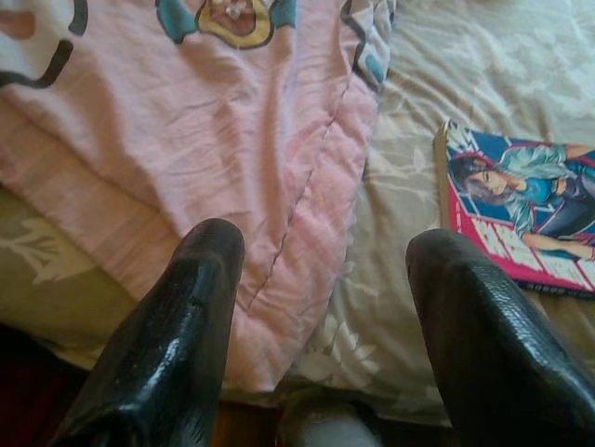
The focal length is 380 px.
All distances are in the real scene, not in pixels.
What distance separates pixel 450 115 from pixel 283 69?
0.582 feet

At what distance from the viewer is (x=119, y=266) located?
0.866ft

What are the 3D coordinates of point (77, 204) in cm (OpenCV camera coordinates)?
(-16.1, -1.5, 26.8)

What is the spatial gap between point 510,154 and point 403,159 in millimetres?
105

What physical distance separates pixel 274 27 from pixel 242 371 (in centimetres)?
30.9

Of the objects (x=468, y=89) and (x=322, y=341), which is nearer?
(x=322, y=341)

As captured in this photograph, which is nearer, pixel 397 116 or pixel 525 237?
pixel 525 237

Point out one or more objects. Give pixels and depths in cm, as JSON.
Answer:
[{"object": "pink blanket", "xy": [187, 140], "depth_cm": 29.1}]

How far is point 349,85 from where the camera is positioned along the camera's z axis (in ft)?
1.176

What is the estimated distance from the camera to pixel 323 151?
0.315 metres

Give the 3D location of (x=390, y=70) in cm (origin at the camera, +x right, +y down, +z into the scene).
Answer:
(9.7, -16.9, 40.6)

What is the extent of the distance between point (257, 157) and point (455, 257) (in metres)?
0.234

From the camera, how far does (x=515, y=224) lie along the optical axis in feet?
1.031

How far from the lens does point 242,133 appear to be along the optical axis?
30.5cm

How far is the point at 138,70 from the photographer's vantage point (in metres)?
0.301

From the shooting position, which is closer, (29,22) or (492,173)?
(29,22)

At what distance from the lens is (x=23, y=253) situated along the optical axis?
270 millimetres

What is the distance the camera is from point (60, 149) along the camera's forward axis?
269mm
